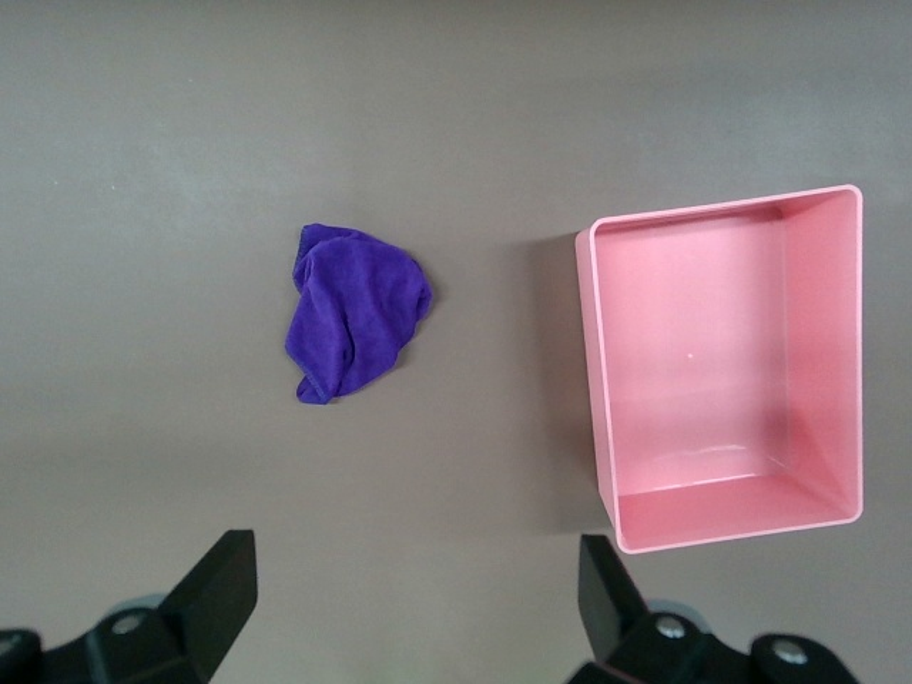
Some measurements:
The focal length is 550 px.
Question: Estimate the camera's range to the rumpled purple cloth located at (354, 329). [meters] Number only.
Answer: 0.561

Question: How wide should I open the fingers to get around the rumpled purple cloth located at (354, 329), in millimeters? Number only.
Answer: 125

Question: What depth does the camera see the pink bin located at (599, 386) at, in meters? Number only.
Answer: 0.545

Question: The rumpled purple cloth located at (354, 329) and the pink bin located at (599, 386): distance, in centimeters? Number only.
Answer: 25.2

